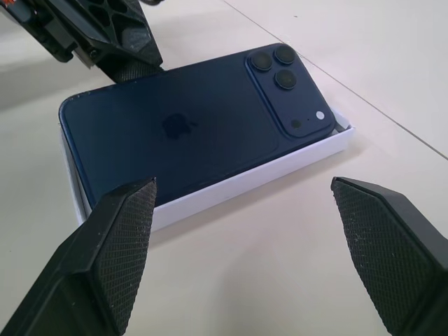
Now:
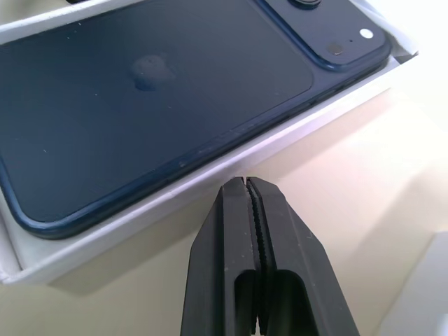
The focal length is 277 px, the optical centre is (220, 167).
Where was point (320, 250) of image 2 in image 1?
on the gripper
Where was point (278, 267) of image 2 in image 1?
on the gripper
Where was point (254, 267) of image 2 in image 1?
on the gripper
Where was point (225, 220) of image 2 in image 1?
on the gripper
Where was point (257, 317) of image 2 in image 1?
on the gripper
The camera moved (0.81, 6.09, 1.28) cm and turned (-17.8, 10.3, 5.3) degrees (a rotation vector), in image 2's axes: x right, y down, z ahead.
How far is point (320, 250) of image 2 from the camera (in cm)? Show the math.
Same point in image 1: it moves with the camera, so can't triangulate
Depth ~ 6.4 cm
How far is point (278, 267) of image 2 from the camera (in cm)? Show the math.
Same point in image 1: it moves with the camera, so can't triangulate
Depth ~ 5.6 cm
